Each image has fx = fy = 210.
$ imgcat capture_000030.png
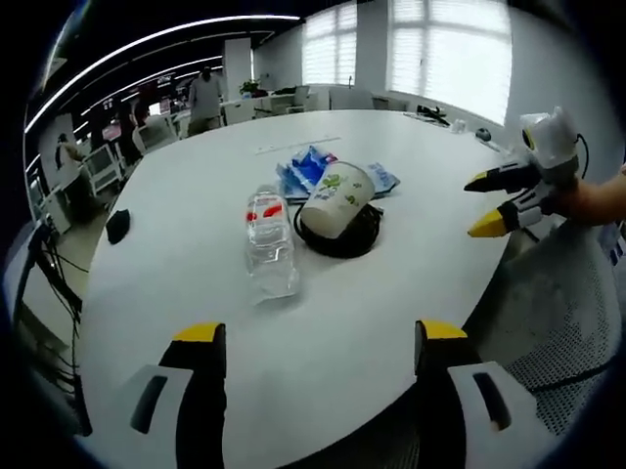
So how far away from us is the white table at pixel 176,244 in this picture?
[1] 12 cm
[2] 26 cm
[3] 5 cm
[2]

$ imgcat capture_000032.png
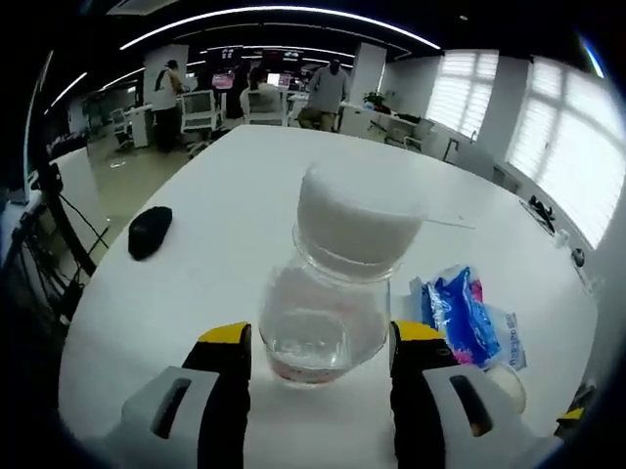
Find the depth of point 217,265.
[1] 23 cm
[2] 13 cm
[1]

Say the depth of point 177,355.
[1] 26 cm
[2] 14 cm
[2]

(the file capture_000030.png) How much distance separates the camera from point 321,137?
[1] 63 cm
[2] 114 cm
[1]

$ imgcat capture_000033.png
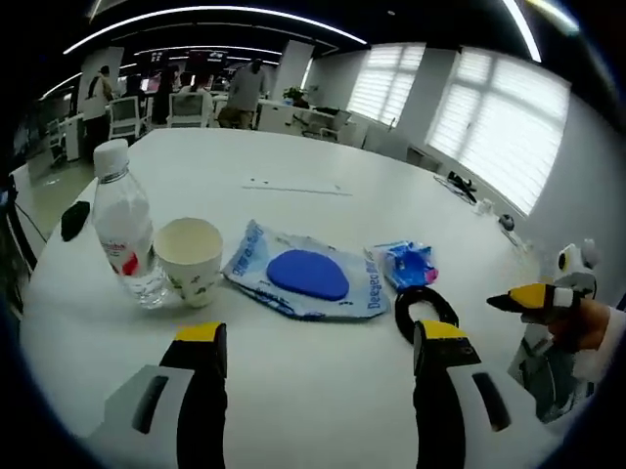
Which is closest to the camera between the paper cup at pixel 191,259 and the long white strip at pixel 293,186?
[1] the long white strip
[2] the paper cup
[2]

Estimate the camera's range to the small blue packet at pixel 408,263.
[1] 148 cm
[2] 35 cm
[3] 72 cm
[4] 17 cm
[2]

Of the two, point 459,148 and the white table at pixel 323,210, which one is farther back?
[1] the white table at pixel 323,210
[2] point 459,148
[2]

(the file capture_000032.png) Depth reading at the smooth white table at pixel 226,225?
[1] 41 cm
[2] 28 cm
[2]

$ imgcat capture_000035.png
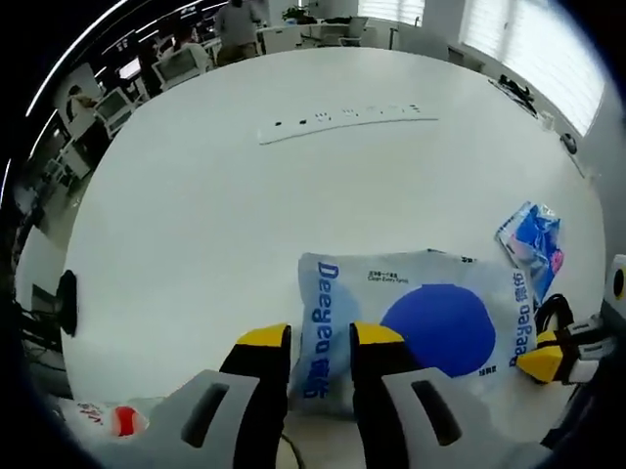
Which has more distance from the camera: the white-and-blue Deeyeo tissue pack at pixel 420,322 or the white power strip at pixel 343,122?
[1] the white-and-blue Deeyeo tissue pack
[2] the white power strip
[2]

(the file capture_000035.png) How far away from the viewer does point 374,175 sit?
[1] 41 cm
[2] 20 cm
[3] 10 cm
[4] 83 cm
[2]

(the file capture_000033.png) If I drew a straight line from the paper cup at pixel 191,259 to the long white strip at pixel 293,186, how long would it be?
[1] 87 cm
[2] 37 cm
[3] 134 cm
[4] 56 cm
[2]

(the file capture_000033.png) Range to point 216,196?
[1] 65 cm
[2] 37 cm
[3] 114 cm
[2]

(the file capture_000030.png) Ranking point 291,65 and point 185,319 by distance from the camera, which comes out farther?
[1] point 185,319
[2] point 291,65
[2]

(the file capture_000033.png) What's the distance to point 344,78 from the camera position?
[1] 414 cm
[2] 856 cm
[1]

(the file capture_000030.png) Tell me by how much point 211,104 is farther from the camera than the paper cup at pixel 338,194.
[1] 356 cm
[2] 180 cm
[2]

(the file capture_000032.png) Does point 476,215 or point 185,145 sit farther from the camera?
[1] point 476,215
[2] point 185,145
[2]

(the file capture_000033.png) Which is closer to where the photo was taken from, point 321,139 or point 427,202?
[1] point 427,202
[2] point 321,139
[1]

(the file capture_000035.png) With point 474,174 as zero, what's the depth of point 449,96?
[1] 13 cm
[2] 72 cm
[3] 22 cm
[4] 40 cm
[1]

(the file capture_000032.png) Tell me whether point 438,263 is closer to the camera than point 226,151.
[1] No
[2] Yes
[2]

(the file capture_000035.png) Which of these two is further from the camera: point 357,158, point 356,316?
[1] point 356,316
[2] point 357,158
[2]

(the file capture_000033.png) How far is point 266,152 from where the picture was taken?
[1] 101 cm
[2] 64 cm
[2]

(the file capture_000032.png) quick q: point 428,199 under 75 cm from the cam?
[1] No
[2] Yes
[2]

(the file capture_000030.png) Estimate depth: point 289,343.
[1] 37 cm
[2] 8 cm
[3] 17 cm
[3]

